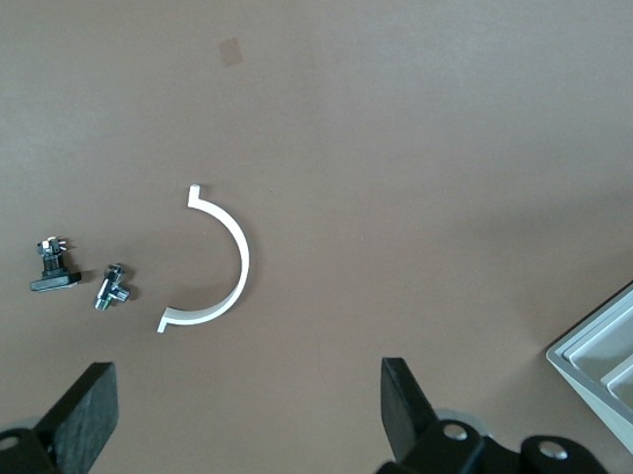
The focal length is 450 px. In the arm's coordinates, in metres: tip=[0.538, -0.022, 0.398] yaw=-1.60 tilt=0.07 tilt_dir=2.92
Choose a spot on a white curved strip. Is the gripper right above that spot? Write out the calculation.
White curved strip: at (174, 316)
Where the gripper would land: (275, 199)
Offset right in the image ≈ -0.131 m
Offset up in the image ≈ -0.145 m
Image right, in the arm's axes = (cos(yaw), sin(yaw)) = (cos(-1.60), sin(-1.60)) = (-0.029, -1.000)
Image up, in the arm's axes = (-sin(yaw), cos(yaw)) = (1.000, -0.029)
Move = offset right * image right + offset up * image up = -0.131 * (-0.029, -1.000) + (-0.145) * (1.000, -0.029) = (-0.141, 0.135) m
Target = tip + move = (0.538, -0.022) + (-0.141, 0.135) = (0.397, 0.113) m
Distance to move = sqrt((-0.141)^2 + 0.135^2) = 0.195 m
Lined up (within 0.02 m)? 0.195 >= 0.02, so no
